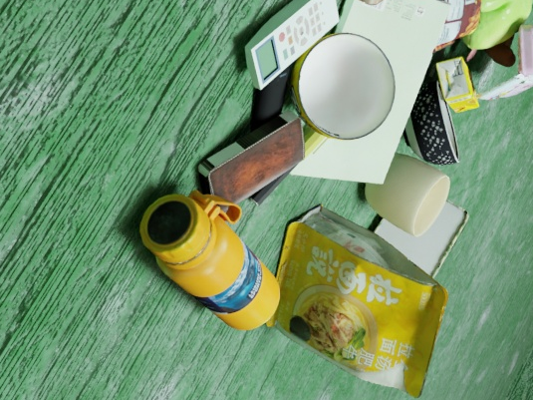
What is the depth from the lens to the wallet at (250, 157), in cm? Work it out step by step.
Opposite edges: (200, 189), (302, 129)
Real size across the line of sight ≈ 12.5 cm
Size in pixels = √((302 - 200)² + (189 - 129)²) = 118 px
Focal length ≈ 910 px
Distance from the camera = focal length × real size / size in pixels = 910 × 12.5 / 118 = 96.4 cm
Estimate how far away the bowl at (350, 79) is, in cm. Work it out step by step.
Opposite edges: (344, 33), (344, 140)
Real size across the line of sight ≈ 11.9 cm
Size in pixels = 140 - 33 = 107 px
Distance from the camera = focal length × real size / size in pixels = 910 × 11.9 / 107 = 101.2 cm
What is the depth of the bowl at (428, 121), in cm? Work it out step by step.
Opposite edges: (426, 78), (446, 165)
Real size across the line of sight ≈ 12.7 cm
Size in pixels = √((446 - 426)² + (165 - 78)²) = 89 px
Distance from the camera = focal length × real size / size in pixels = 910 × 12.7 / 89 = 129.9 cm
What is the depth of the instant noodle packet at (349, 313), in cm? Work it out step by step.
Opposite edges: (280, 250), (435, 341)
Real size across the line of sight ≈ 22.4 cm
Size in pixels = √((435 - 280)² + (341 - 250)²) = 180 px
Distance from the camera = focal length × real size / size in pixels = 910 × 22.4 / 180 = 113.2 cm
